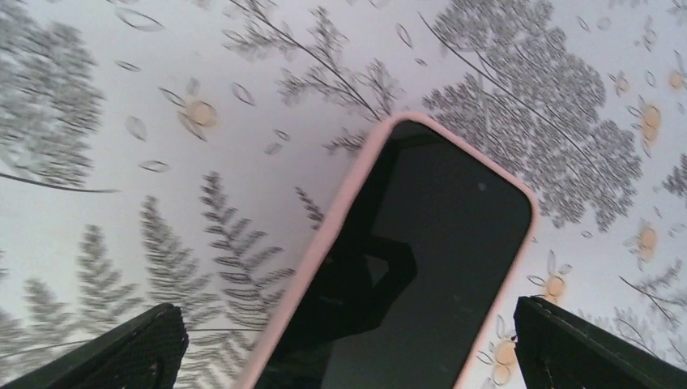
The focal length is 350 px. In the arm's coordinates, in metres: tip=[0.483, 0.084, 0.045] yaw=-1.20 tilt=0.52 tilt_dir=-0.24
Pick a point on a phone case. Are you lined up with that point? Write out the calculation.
Phone case: at (332, 223)
Where the gripper would land: (330, 295)
Gap right in the image ≈ 0.001 m
Gap up in the image ≈ 0.024 m
Image right, in the arm's axes = (cos(yaw), sin(yaw)) = (cos(-1.20), sin(-1.20)) = (0.362, -0.932)
Image up, in the arm's axes = (-sin(yaw), cos(yaw)) = (0.932, 0.362)
Move = gap right * image right + gap up * image up = 0.001 * (0.362, -0.932) + 0.024 * (0.932, 0.362) = (0.023, 0.008) m
Goal = tip + move = (0.483, 0.084) + (0.023, 0.008) = (0.506, 0.092) m
Length of the move = sqrt(0.023^2 + 0.008^2) = 0.024 m
Lined up (within 0.02 m)? 0.024 >= 0.02, so no
